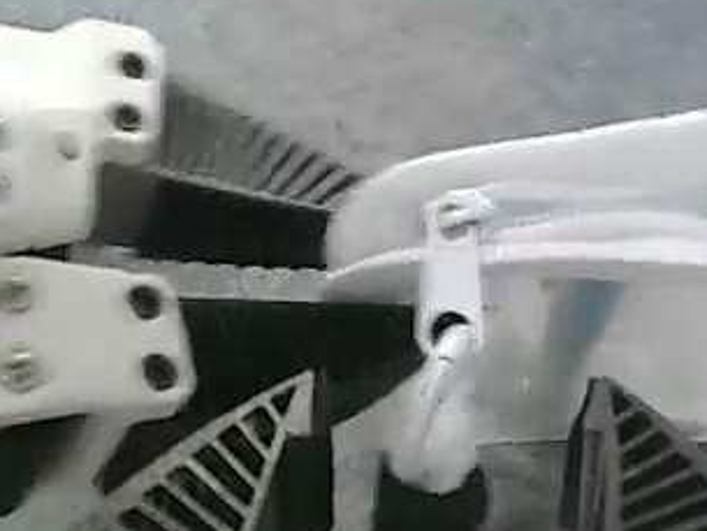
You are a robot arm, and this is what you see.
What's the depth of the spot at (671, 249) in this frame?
It's roughly 170 mm from the lens.
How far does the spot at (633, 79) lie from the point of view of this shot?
It's 485 mm away.
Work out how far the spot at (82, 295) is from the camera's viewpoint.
Looks like 138 mm.
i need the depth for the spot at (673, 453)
Roughly 109 mm.
